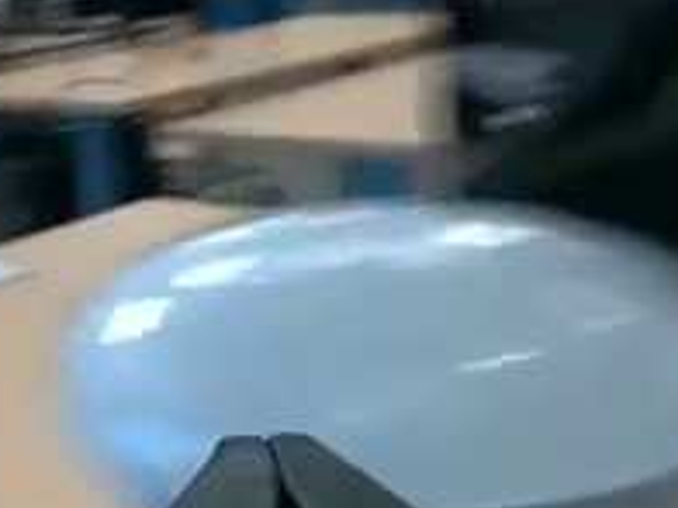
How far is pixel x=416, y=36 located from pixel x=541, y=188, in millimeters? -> 2991 mm.
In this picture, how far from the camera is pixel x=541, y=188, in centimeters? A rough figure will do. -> 22 cm.
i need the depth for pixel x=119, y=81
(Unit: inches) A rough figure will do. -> 104 in.
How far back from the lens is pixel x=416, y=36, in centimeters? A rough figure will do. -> 315 cm.
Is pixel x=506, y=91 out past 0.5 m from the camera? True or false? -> False.
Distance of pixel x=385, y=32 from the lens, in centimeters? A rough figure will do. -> 326 cm.
